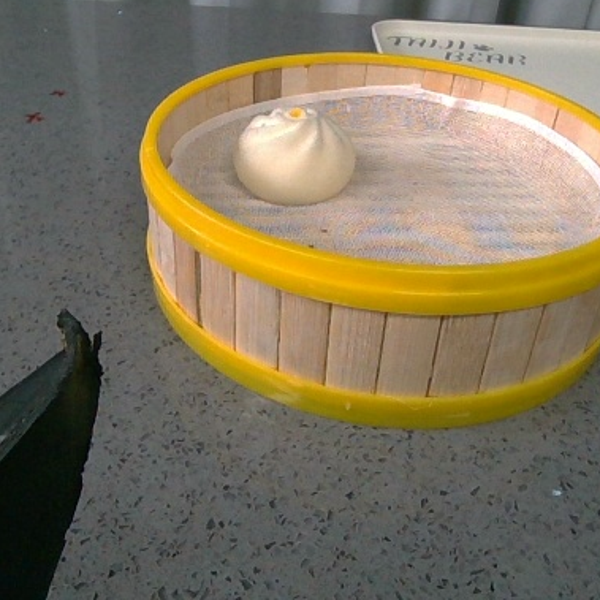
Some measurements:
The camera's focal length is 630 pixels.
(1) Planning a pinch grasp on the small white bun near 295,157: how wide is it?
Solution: 5.8 centimetres
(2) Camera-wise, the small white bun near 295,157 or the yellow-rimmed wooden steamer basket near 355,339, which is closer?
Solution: The yellow-rimmed wooden steamer basket
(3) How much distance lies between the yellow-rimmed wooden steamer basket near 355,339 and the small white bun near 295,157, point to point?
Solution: 10.9 centimetres
